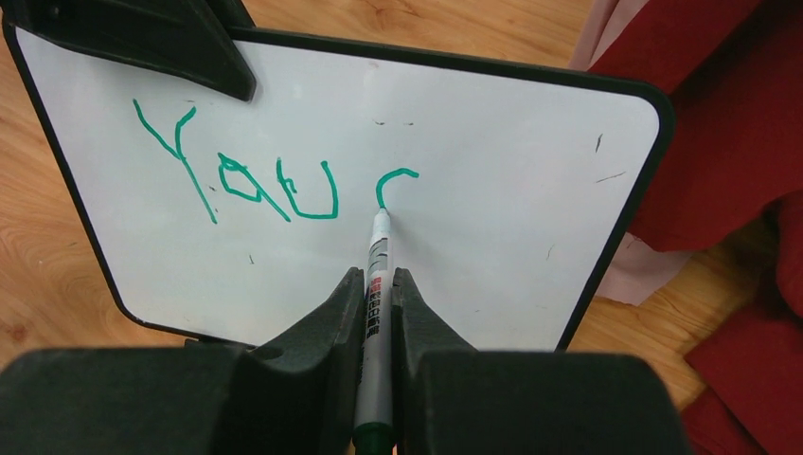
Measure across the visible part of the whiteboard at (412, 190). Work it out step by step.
Physical size: about 29.6 cm
Endpoints: (68, 184), (639, 194)
Size in the image = sqrt((639 - 68)^2 + (194 - 184)^2) = 571 px
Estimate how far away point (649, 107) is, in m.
0.16
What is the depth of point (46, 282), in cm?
32.8
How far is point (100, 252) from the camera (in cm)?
25.4
